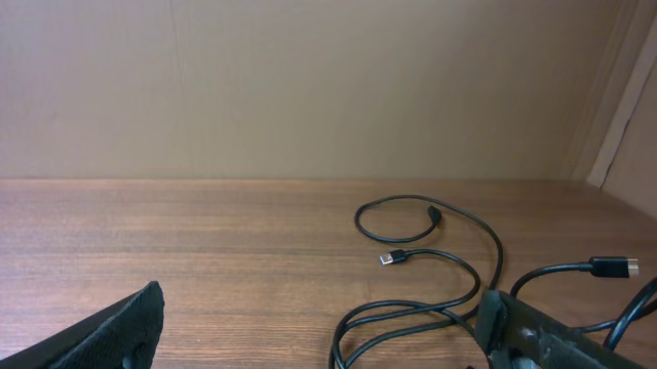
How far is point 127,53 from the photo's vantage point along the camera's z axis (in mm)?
541

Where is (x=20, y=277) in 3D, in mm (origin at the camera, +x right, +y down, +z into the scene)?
(-347, 107, 376)

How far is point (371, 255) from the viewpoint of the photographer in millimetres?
427

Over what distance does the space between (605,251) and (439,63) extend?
0.370m

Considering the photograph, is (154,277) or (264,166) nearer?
(154,277)

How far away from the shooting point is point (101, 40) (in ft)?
1.742

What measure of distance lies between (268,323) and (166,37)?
47.2cm

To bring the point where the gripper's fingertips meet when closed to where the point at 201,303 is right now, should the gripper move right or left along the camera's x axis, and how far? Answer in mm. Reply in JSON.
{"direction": "left", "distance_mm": 129}

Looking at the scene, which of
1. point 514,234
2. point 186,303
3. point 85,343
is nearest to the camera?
point 85,343

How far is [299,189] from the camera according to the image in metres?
0.603

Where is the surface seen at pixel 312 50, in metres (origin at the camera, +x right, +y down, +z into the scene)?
(-0.021, -0.220, 0.550)

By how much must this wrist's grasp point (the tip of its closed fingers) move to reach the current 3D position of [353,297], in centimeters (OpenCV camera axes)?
(3.1, 8.8, 26.3)

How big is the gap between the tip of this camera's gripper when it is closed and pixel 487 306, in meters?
0.047

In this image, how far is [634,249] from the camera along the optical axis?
0.452 meters

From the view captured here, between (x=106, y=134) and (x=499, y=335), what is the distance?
27.08 inches

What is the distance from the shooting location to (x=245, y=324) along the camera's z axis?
0.323 meters

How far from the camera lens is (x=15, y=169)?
61.8cm

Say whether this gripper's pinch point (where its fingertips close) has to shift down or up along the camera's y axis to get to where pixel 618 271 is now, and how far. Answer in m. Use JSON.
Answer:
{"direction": "down", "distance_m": 0.030}

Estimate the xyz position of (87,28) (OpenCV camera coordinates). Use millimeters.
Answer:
(-377, -247, 522)

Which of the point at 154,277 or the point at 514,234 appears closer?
the point at 154,277

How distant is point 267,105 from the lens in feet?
1.923

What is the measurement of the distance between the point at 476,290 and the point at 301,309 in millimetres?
192

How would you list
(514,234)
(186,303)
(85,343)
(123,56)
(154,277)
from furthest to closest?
1. (123,56)
2. (514,234)
3. (154,277)
4. (186,303)
5. (85,343)

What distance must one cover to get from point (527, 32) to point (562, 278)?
15.80 inches

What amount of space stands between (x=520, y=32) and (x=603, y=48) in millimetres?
154

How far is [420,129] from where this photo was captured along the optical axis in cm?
61.4

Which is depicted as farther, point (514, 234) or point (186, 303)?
point (514, 234)
